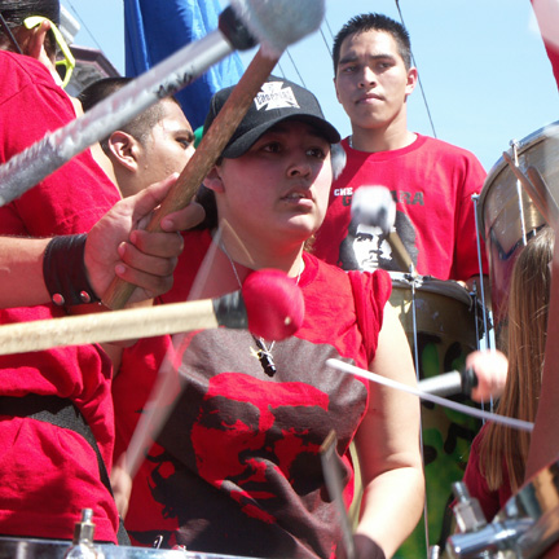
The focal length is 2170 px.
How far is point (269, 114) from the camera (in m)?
2.86
